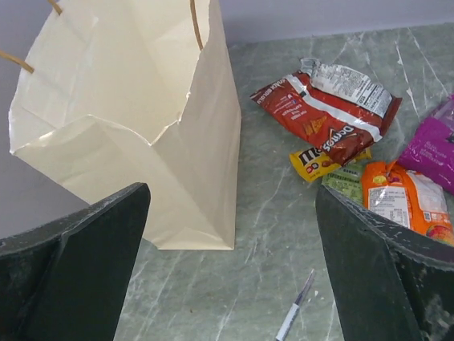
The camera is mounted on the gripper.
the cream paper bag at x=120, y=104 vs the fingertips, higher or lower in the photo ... higher
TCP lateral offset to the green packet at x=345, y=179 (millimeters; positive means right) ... 154
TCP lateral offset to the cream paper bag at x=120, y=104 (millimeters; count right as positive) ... -162
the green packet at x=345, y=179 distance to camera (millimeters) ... 488
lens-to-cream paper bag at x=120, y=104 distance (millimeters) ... 402
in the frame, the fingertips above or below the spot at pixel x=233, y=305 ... above
